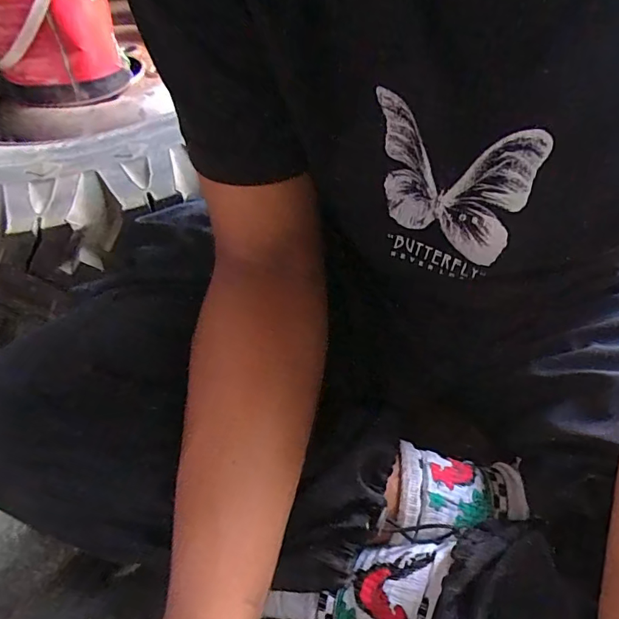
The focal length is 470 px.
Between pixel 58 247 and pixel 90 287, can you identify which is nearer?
pixel 90 287

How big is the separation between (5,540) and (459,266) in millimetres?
488

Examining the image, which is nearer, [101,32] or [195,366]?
[195,366]

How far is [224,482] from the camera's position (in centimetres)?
26.2

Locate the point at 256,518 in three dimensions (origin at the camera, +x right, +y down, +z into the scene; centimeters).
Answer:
(-2.8, 11.7, 26.2)

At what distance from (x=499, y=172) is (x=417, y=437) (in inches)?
12.30

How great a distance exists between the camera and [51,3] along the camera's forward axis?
56.0 cm

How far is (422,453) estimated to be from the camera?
1.280 feet

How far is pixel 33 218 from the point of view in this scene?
0.454m

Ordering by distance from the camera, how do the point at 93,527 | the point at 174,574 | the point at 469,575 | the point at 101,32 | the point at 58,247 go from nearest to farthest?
the point at 174,574
the point at 469,575
the point at 93,527
the point at 58,247
the point at 101,32

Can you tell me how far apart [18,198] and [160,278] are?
0.174 metres

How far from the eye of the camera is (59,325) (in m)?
0.369

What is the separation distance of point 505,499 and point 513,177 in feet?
0.866

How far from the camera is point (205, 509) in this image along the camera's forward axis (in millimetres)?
256

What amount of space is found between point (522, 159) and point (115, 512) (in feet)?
1.184

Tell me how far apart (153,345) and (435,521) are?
0.874 ft

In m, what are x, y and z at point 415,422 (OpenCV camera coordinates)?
(0.117, 0.124, 0.503)

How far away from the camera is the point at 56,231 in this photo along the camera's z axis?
0.450 meters

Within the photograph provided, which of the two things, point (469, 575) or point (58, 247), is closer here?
point (469, 575)

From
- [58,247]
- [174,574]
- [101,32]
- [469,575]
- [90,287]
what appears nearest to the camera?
[174,574]

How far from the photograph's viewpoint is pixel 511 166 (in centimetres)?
26.2

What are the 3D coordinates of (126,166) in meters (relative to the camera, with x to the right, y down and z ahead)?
(-0.173, -0.136, 0.481)

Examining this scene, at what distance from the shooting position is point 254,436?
279 millimetres
